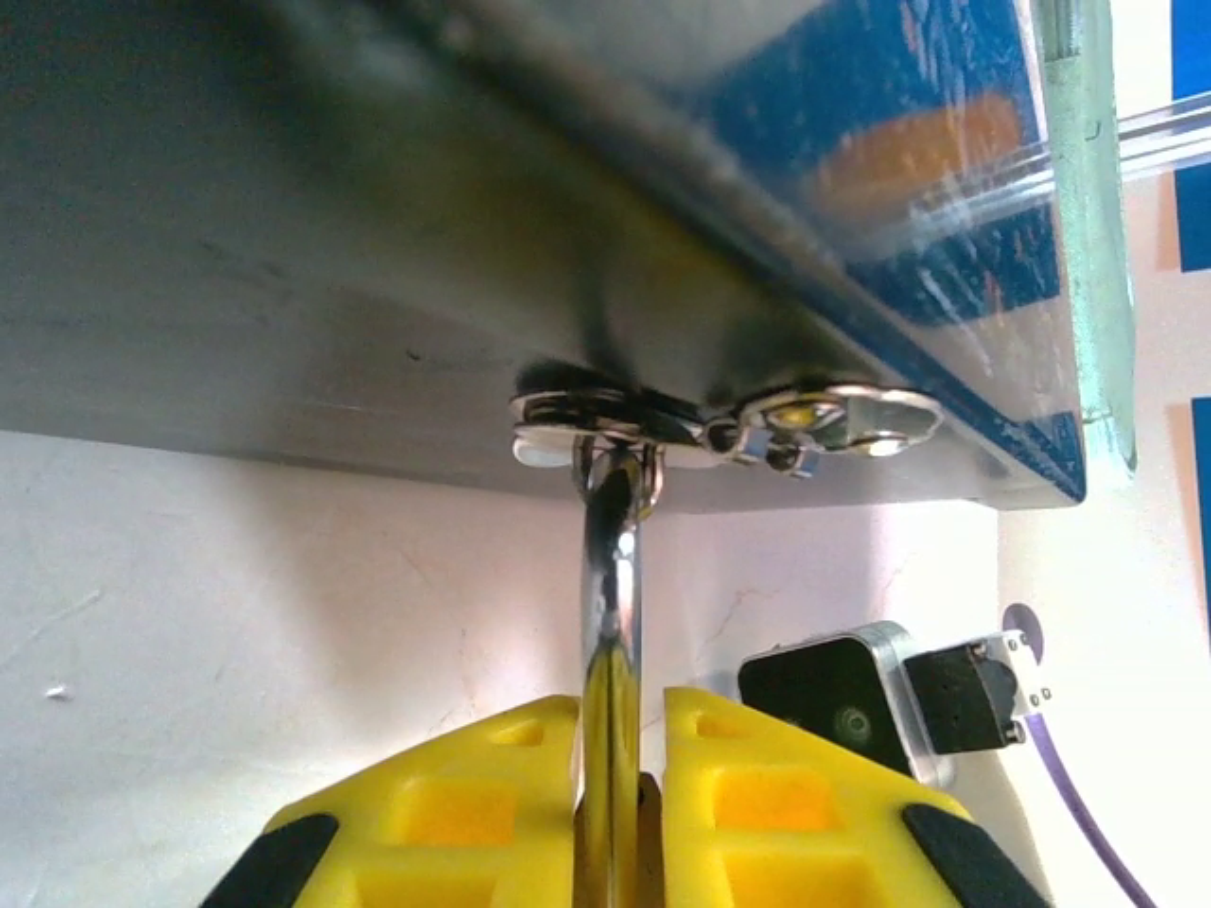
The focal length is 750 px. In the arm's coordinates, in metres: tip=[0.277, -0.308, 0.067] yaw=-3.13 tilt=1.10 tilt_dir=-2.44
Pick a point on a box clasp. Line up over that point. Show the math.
Box clasp: at (625, 424)
Where the gripper would land: (377, 688)
Offset right in the image ~ -0.025 m, ignoring height (the point only appears right of the landing spot because of the viewpoint)
Offset up in the image ~ 0.032 m
Image right, in the arm's axes = (cos(yaw), sin(yaw)) = (cos(-3.13), sin(-3.13)) = (-1.000, -0.012)
Image up, in the arm's axes = (-sin(yaw), cos(yaw)) = (0.012, -1.000)
Move = offset right * image right + offset up * image up = -0.025 * (-1.000, -0.012) + 0.032 * (0.012, -1.000) = (0.025, -0.032) m
Target = tip + move = (0.277, -0.308) + (0.025, -0.032) = (0.302, -0.340) m
Length of the move = sqrt(0.025**2 + (-0.032)**2) = 0.041 m
Lined up before moving (within 0.02 m)? 0.041 >= 0.02, so no
